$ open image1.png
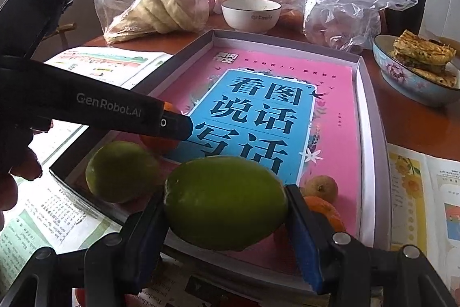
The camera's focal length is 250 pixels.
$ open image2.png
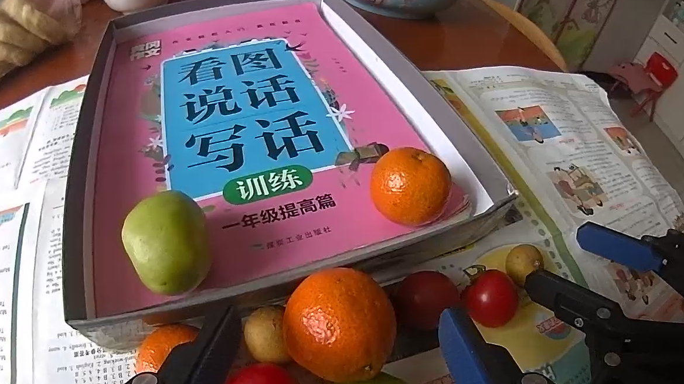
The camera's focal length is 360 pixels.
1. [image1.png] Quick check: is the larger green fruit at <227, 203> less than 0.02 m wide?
no
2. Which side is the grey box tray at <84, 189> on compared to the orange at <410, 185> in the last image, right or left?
left
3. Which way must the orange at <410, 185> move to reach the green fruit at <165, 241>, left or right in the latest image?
left
